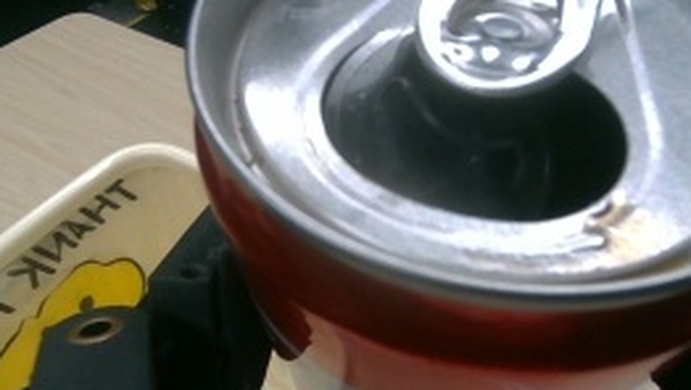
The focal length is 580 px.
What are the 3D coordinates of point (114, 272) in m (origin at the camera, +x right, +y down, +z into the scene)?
(-0.115, 0.039, 0.300)

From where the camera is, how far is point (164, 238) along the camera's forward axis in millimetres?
311

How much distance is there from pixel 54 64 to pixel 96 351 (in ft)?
1.954

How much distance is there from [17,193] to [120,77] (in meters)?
0.155

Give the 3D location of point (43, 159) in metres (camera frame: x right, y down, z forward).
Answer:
(-0.248, -0.030, 0.492)

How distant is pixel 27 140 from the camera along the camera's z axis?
50.8 centimetres

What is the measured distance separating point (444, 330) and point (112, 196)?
257mm

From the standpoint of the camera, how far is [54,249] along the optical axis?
0.866 ft

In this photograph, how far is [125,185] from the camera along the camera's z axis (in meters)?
0.284

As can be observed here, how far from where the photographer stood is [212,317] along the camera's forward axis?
75mm

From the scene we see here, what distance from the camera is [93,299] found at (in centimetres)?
29.4

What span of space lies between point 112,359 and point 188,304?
12 millimetres

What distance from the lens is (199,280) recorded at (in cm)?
7.4

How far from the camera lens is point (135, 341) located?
6.7cm

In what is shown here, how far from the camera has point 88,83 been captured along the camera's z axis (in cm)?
56.3

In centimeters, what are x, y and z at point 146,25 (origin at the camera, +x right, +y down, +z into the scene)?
(-58.2, -50.2, 171.5)
